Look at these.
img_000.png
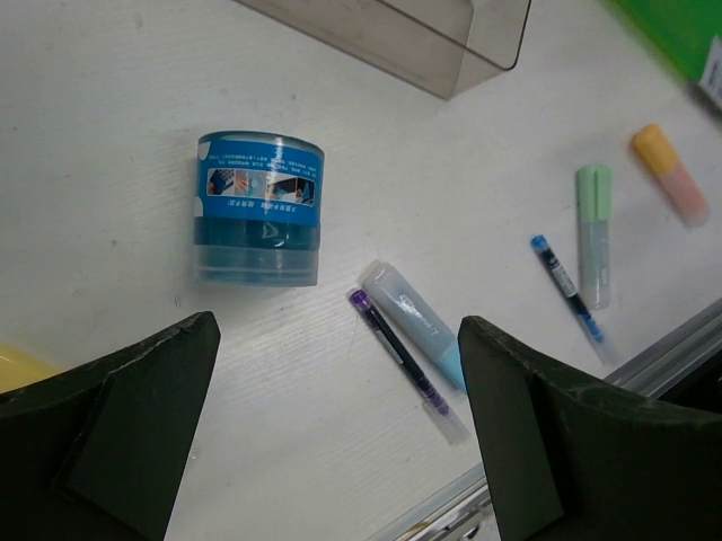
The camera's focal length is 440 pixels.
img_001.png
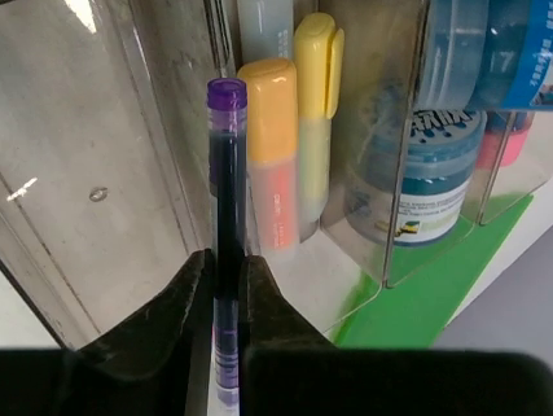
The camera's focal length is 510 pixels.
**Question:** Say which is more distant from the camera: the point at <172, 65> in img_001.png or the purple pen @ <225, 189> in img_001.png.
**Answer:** the point at <172, 65> in img_001.png

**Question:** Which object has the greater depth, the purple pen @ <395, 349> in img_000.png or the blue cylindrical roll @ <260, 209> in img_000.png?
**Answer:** the purple pen

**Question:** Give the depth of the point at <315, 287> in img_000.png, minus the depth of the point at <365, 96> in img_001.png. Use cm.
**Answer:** 5.3 centimetres

